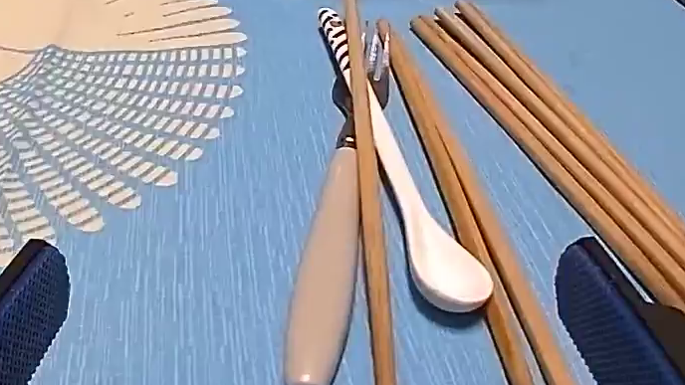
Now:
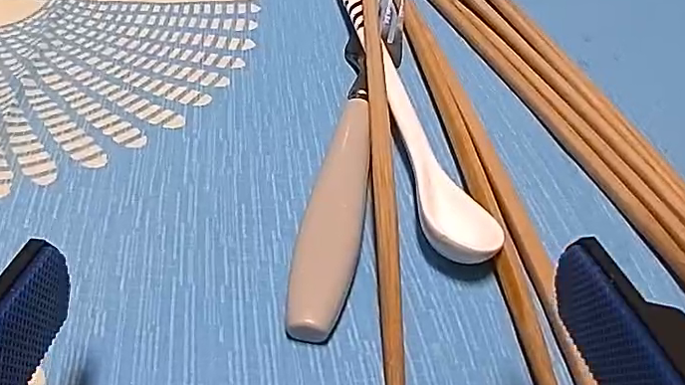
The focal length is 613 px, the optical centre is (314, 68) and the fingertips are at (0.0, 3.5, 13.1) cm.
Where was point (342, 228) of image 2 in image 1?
[334, 282]
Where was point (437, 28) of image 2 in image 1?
[423, 62]
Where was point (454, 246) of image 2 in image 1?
[444, 297]
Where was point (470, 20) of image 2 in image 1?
[456, 51]
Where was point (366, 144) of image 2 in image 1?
[356, 192]
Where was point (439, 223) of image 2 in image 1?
[429, 273]
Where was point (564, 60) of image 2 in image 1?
[549, 88]
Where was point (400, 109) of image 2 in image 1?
[388, 154]
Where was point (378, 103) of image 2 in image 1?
[366, 149]
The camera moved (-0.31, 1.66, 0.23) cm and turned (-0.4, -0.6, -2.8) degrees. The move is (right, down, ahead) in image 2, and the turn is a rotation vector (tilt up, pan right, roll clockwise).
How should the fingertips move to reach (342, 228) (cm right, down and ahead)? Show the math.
Match in image 1: (334, 282)
Lens distortion: too large to triangulate
Depth by eye ~ 16.4 cm
Right of the camera = (x - centre x) * depth / focal length = (342 - 314) * 16.4 / 613 = 0.7 cm
Down from the camera = (y - centre y) * depth / focal length = (228 - 68) * 16.4 / 613 = 4.3 cm
From the fingertips = (right, down, depth) - fingertips = (0.7, 4.3, 16.4) - (0.0, 3.5, 13.1) = (0.7, 0.8, 3.3) cm
Between the fingers? no
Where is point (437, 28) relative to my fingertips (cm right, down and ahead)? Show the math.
Match in image 1: (423, 62)
Lens distortion: small
Without the rotation = (423, 62) rotated by (0.4, 0.6, 2.8) degrees = (430, 63)
Disparity in y = 63 - 28 = 35 px
Pixels from centre = 63 - 68 = -5 px
Depth = (focal length * move down - pixels from centre * move ahead) / disparity = (613 * 1.66 - (-5) * 0.23) / 35 = (1017.58 - (-1.15)) / 35 = 1018.73 / 35 = 29.1 cm
Right of the camera = (x - centre x) * depth / focal length = (437 - 314) * 29.1 / 613 = 5.8 cm
Down from the camera = (y - centre y) * depth / focal length = (28 - 68) * 29.1 / 613 = -1.9 cm
From the fingertips = (right, down, depth) - fingertips = (5.8, -1.9, 29.1) - (0.0, 3.5, 13.1) = (5.8, -5.4, 16.0) cm
Between the fingers? no
